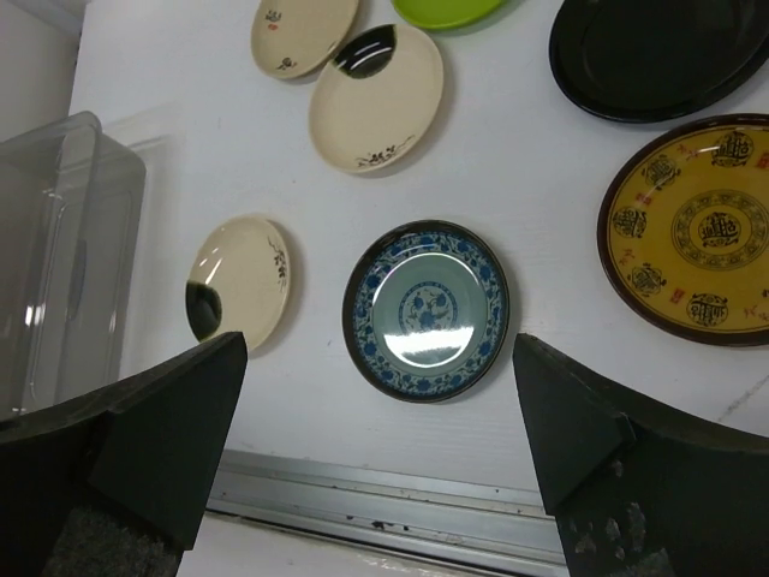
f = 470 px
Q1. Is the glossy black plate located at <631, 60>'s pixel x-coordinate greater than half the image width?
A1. yes

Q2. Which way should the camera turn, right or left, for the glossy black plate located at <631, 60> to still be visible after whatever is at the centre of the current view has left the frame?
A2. right

